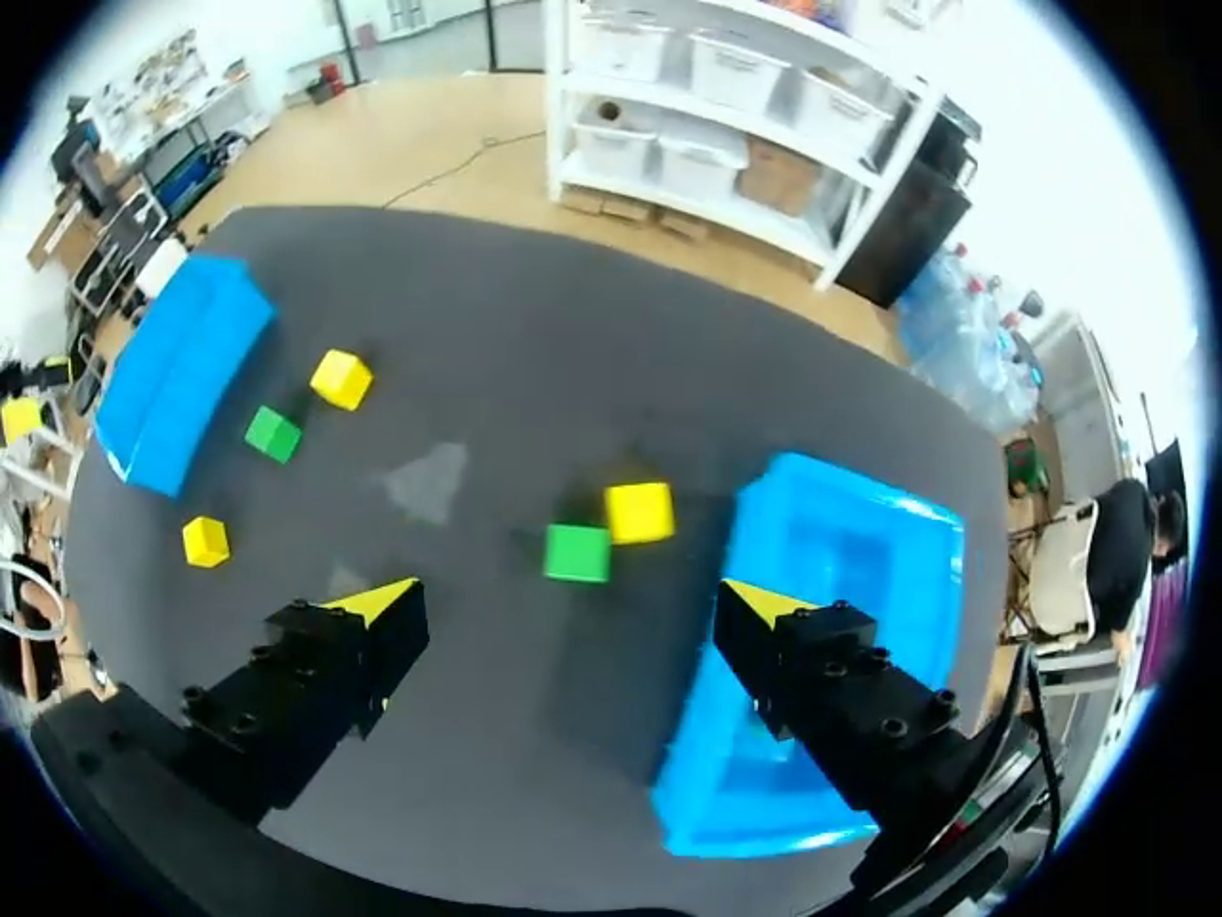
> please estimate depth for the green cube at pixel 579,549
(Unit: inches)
around 8.4 inches
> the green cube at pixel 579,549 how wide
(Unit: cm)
around 3.4 centimetres
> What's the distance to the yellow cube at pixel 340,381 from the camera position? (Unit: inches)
around 9.7 inches
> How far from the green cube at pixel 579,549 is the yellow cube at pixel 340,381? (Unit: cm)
around 20.2 centimetres
